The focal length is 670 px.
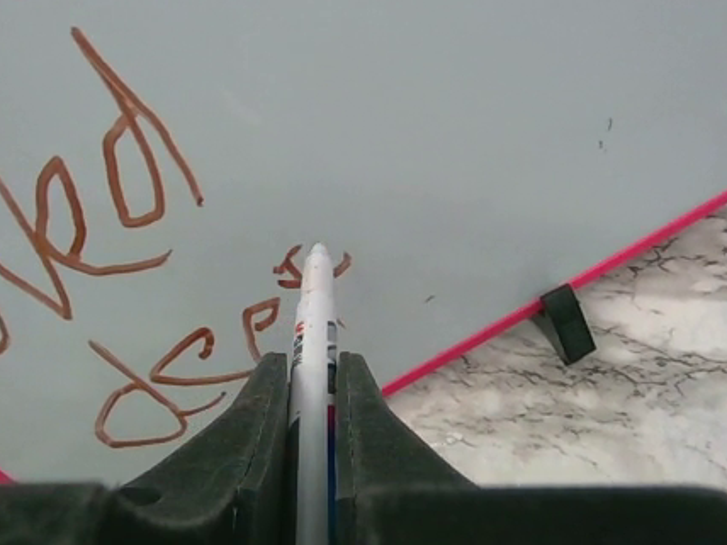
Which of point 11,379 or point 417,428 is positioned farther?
point 417,428

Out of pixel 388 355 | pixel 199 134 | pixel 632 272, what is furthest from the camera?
pixel 632 272

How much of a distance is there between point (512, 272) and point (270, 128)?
0.116 meters

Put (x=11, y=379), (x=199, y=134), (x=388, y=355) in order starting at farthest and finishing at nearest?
(x=388, y=355), (x=11, y=379), (x=199, y=134)

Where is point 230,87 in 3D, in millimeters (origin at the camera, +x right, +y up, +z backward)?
(-42, 58, -210)

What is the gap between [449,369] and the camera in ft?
1.010

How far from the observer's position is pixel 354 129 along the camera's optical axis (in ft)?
0.745

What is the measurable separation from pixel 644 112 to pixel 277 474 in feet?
0.717

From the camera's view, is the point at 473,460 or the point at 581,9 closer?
the point at 581,9

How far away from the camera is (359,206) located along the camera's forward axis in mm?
242

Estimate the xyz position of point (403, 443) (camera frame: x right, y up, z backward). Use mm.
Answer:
(6, -24, -93)

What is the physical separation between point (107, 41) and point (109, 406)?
0.140 metres

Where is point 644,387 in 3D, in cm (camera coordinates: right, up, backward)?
(11.8, -4.9, -28.3)

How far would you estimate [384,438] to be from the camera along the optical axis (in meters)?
0.094

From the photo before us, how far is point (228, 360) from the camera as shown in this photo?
10.31 inches

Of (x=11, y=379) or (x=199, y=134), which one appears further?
(x=11, y=379)

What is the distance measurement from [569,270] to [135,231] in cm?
17.4

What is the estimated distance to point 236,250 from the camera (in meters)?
0.239

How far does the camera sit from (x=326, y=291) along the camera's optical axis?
0.545 ft

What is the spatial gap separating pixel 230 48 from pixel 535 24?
0.333ft

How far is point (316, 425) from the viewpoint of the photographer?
0.364 feet

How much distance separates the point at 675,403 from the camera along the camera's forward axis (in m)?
0.277

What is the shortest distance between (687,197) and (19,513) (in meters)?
0.291
